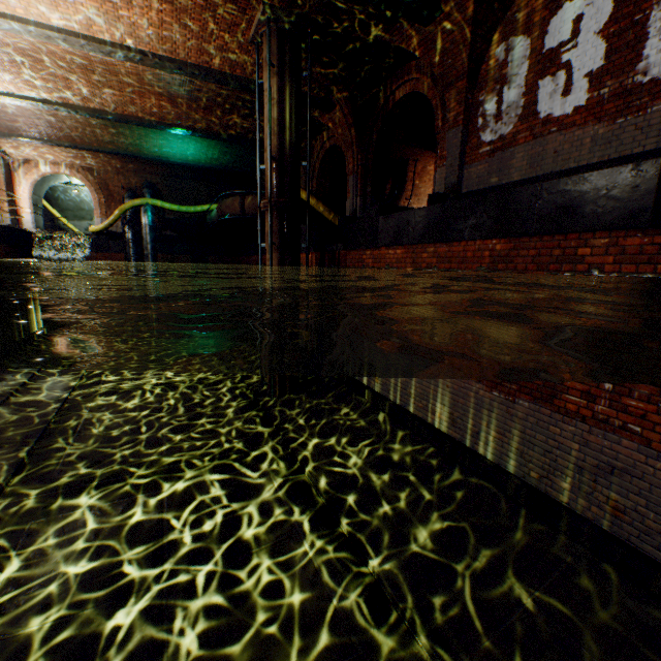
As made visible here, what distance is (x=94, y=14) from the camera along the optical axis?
7.90 metres

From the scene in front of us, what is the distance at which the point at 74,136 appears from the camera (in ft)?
51.5

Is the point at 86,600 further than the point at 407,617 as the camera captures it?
Yes

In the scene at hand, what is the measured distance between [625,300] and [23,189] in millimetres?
27401

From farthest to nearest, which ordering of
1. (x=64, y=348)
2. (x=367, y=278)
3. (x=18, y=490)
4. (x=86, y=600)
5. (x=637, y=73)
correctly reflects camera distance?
(x=64, y=348) → (x=367, y=278) → (x=18, y=490) → (x=637, y=73) → (x=86, y=600)

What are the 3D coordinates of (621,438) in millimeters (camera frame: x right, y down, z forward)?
(3381, 1255, 3844)

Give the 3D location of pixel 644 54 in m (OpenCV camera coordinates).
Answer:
(4.87, -4.28, 5.12)

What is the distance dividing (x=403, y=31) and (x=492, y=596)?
1118 centimetres

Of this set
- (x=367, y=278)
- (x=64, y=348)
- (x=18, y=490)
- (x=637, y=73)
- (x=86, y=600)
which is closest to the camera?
(x=86, y=600)

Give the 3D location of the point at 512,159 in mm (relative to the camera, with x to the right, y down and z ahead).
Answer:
(3928, -3683, 7121)

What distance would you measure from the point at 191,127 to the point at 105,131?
16.1 ft

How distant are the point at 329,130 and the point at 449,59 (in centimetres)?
729

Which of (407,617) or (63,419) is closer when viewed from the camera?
(407,617)

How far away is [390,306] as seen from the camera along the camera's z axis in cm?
762

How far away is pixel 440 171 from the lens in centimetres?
882

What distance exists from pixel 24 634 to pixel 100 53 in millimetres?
12328

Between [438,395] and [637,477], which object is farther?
[438,395]

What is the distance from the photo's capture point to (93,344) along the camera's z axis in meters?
15.6

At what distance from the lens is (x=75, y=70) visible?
10.6 metres

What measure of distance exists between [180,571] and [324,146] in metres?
15.8

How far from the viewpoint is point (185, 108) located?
12836 millimetres

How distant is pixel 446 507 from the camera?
5.09 m

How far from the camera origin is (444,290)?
20.1ft
